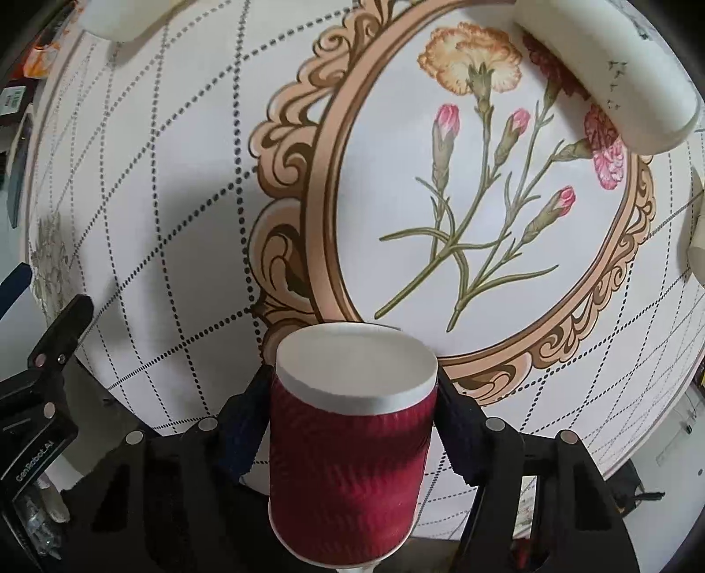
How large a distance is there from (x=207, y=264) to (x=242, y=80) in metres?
0.092

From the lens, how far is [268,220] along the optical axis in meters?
0.111

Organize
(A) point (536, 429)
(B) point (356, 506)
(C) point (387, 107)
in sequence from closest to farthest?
(B) point (356, 506)
(C) point (387, 107)
(A) point (536, 429)

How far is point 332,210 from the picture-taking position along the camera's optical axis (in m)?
0.107

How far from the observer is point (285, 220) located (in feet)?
0.363

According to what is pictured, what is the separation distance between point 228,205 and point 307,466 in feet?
0.363

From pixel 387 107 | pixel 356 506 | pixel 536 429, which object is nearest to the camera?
pixel 356 506

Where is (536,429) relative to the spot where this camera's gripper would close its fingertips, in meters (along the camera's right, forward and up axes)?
(0.132, 0.014, -0.057)

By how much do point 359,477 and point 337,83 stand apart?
143 mm

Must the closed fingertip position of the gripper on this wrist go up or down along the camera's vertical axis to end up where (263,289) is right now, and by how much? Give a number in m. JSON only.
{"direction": "up", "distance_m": 0.041}

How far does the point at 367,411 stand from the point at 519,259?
9.2 cm

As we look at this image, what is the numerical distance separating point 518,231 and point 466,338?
2.20 inches

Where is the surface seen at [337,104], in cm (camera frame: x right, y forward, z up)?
(-0.5, 8.9, 7.9)

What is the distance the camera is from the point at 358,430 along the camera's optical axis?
70 millimetres

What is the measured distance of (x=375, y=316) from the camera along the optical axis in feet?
0.404

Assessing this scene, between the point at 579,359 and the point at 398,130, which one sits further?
the point at 579,359

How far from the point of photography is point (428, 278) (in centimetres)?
11.4

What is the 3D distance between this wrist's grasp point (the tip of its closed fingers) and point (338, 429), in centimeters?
5.9

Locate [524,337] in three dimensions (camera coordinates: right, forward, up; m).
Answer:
(0.089, 0.118, -0.020)

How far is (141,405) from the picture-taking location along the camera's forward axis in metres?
0.183

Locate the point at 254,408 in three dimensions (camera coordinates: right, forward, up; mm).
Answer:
(-32, 81, -36)

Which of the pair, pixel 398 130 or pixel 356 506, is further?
pixel 398 130

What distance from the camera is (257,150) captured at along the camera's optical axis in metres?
0.100

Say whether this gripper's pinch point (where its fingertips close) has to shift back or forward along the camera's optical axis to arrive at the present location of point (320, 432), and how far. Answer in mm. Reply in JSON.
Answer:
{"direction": "back", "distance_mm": 58}

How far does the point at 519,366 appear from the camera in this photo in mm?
124

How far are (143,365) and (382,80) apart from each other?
23.4 centimetres

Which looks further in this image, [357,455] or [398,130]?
[398,130]
